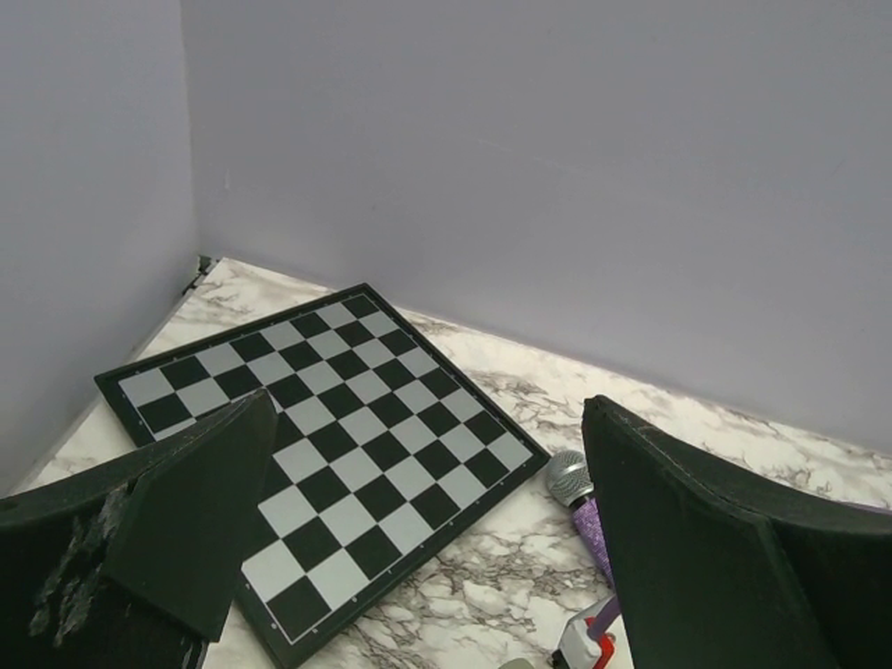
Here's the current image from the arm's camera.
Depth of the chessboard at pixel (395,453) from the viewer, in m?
0.520 meters.
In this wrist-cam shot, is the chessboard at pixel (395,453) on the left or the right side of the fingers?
Left.
